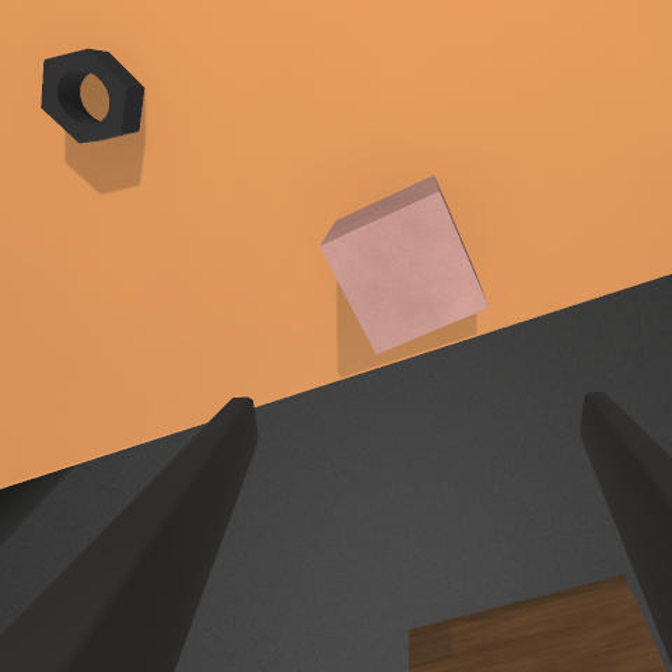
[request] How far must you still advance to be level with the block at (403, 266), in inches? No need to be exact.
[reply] 3 inches
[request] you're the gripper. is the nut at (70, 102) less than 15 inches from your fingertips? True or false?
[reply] True
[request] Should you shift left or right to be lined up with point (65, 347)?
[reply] Left
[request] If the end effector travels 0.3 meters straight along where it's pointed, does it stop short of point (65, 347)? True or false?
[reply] False
